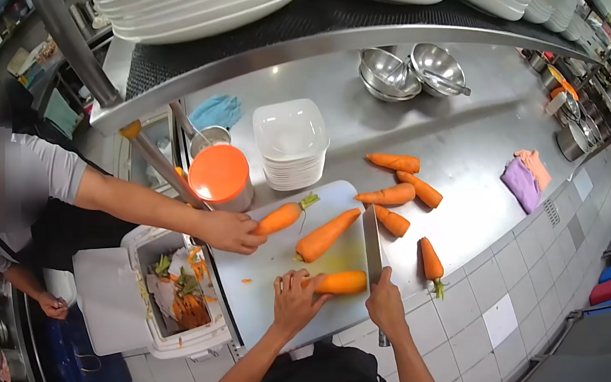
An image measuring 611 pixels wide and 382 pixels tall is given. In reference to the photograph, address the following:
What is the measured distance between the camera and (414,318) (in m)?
1.283

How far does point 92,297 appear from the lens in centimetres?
56.4

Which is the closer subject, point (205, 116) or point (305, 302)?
point (305, 302)

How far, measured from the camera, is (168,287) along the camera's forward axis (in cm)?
86.2

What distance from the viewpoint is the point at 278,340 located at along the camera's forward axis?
0.449 meters

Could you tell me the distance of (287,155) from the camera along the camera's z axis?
0.528 m

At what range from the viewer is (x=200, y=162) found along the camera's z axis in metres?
0.551

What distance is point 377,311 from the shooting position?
1.453ft

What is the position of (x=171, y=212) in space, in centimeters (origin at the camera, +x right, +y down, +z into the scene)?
(-27.3, 4.2, 47.5)

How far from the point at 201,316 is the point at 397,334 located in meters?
0.754

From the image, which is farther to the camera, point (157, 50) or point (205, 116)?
point (205, 116)

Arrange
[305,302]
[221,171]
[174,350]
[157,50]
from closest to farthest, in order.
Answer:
[157,50] → [305,302] → [221,171] → [174,350]

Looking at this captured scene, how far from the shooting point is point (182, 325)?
83.8cm

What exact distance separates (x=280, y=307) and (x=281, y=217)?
20.7 cm

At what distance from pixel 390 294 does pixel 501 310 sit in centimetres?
151.4

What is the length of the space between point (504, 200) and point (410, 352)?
0.630 m

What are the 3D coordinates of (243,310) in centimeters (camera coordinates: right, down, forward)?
(-14.7, 27.9, 54.9)

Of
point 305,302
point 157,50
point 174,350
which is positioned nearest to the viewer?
point 157,50

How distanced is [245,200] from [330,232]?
23.5 centimetres

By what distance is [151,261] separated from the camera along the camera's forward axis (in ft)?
3.009

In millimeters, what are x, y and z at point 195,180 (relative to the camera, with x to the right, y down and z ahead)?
(-252, -26, 558)

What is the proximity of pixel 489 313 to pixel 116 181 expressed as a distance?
1.955 meters
